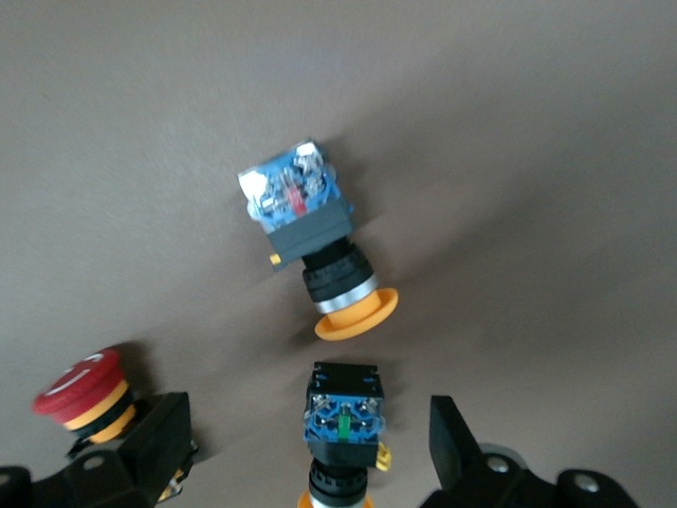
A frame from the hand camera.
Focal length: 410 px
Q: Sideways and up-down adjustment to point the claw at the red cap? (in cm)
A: Move 9.8 cm to the left and 0.5 cm up to align with the red cap.
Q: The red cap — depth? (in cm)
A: 17.9 cm.
